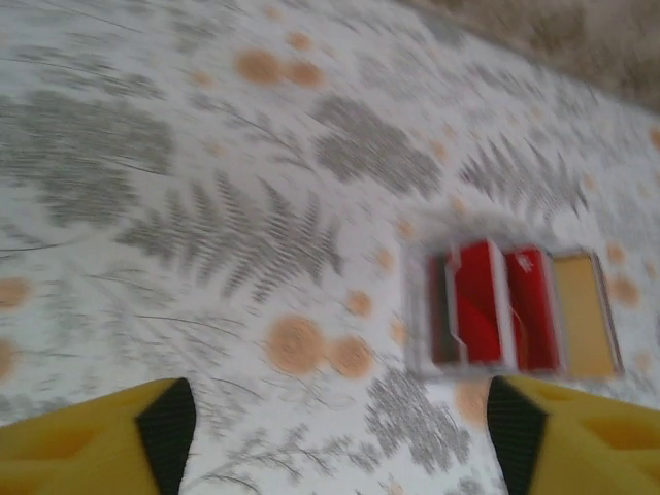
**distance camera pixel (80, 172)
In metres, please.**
0.273

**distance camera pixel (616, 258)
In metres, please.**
0.401

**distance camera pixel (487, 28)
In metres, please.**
0.479

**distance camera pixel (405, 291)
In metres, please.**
0.316

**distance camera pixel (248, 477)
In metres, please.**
0.240

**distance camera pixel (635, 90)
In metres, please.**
0.523

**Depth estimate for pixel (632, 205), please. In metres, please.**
0.438

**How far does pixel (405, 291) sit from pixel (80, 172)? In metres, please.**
0.249

